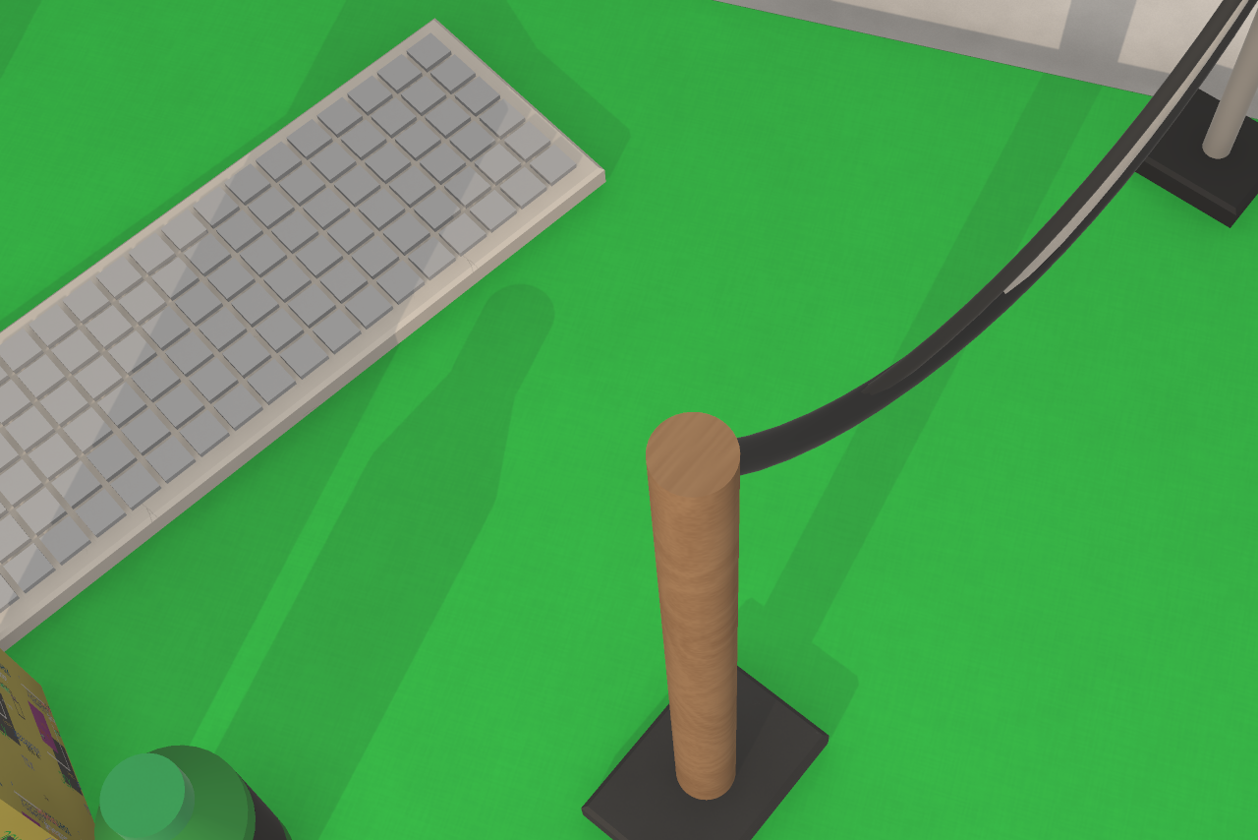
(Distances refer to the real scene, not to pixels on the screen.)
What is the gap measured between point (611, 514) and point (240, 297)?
20.5cm

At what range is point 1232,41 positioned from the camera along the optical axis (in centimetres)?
85.8

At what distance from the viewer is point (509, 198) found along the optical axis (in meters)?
0.850

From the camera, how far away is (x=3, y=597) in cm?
76.6

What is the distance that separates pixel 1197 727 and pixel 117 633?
46.1 cm

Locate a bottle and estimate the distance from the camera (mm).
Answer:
[182, 800], 618 mm

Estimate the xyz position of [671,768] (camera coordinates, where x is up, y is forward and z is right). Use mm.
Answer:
(-141, 720, 17)

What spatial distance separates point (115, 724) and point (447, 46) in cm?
36.9

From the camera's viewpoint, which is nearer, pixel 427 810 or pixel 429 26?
pixel 427 810

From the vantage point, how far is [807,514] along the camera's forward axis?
0.783m

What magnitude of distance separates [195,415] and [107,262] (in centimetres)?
9.8

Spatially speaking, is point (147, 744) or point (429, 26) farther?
point (429, 26)

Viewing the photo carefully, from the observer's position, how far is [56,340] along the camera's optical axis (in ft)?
2.704

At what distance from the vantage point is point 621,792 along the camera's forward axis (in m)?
0.717

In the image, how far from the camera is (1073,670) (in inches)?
29.35

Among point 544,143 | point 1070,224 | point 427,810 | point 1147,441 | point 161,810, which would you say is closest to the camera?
point 161,810

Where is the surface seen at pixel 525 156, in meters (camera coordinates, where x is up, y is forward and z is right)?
(0.127, 0.856, -0.050)

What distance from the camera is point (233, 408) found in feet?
2.632
